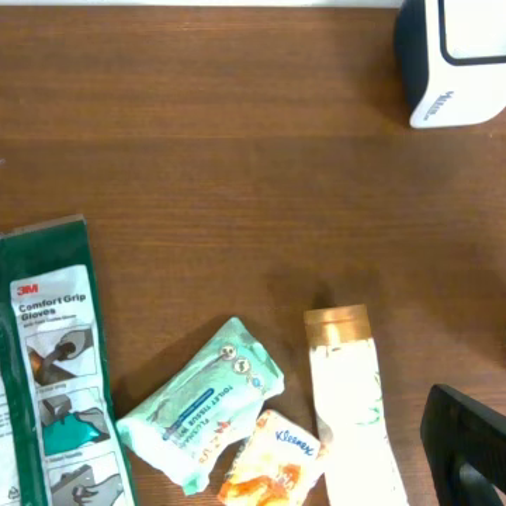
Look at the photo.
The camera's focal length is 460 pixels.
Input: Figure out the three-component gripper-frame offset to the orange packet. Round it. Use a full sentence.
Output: Seen from the gripper's frame, the fingertips reach the orange packet by moving 2in right, 8in down and 6in forward.
